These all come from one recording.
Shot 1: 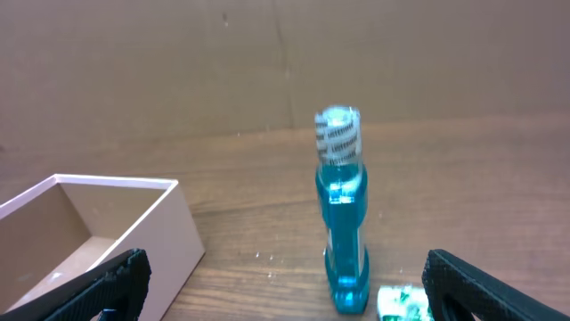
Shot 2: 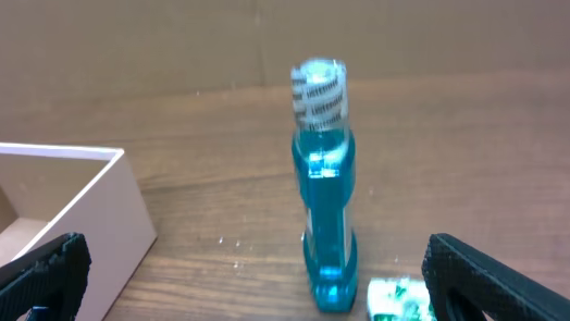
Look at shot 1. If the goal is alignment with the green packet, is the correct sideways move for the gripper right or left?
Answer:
right
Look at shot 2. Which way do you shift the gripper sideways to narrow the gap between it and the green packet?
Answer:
right
